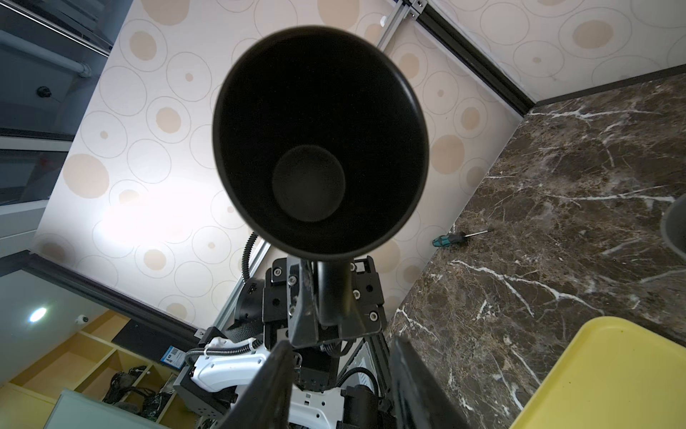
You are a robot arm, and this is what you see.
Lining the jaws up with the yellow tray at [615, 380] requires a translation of 31.3 cm right and 19.5 cm down.
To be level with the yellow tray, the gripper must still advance 9.7 cm.
